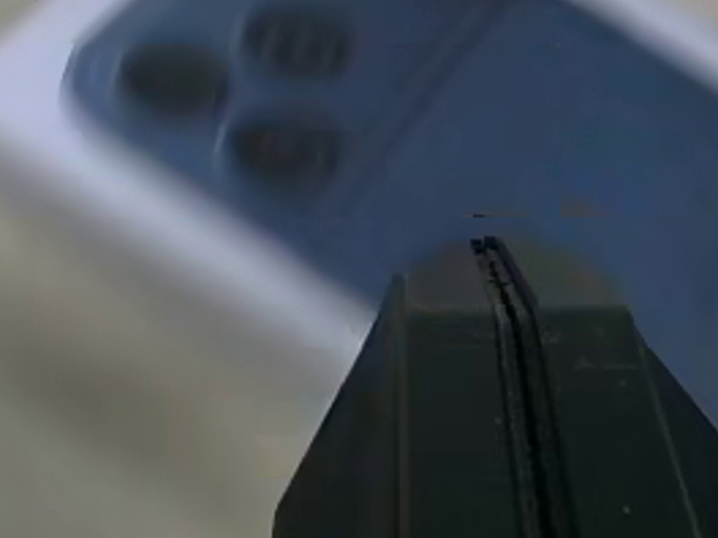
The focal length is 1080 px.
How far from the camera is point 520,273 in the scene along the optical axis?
0.083m

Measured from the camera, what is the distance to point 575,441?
0.066 m

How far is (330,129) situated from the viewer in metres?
0.152

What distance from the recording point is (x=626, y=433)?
6.7 centimetres

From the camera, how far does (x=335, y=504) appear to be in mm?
66

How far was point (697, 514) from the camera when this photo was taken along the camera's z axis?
2.49 inches

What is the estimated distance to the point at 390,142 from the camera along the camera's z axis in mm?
152
